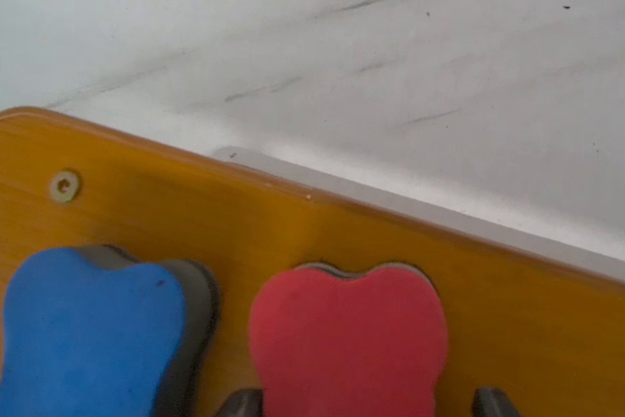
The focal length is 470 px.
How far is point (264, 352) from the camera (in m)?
0.08
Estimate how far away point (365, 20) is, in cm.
27.3
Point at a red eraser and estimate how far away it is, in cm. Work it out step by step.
Pixel: (350, 345)
Edges: (264, 414), (435, 414)
Size in pixels = 435 − 264 = 171 px
Physical size ≈ 3.0 cm
Distance from the camera = focal length × physical size / size in pixels = 470 × 3.0 / 171 = 8.2 cm
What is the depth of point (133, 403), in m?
0.09
